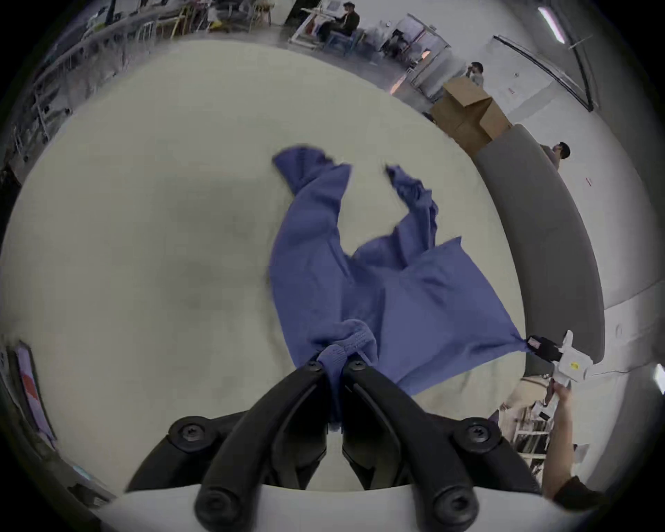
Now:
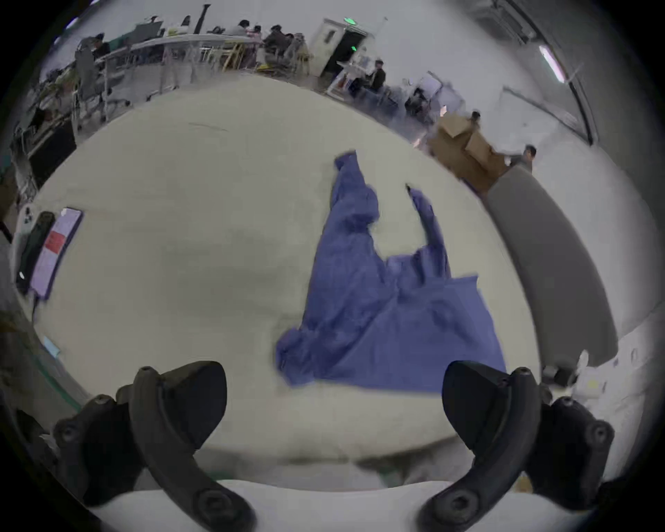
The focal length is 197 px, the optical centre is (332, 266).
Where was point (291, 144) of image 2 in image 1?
[201, 146]
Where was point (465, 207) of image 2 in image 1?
[459, 176]
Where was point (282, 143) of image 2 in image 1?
[187, 149]
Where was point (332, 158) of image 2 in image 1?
[268, 151]
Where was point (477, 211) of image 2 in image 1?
[471, 175]
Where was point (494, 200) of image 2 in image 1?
[490, 160]
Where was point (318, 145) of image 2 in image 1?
[246, 131]
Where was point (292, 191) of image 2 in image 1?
[196, 258]
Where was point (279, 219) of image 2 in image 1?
[186, 326]
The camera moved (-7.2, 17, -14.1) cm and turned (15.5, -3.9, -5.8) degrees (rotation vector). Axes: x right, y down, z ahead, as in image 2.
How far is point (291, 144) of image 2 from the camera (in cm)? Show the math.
In image 1: (201, 146)
Lens distortion: too large to triangulate
Depth by eye ≈ 43.6 cm
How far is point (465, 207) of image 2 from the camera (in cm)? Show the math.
In image 1: (459, 176)
Lens distortion: too large to triangulate
Depth by eye ≈ 85.7 cm
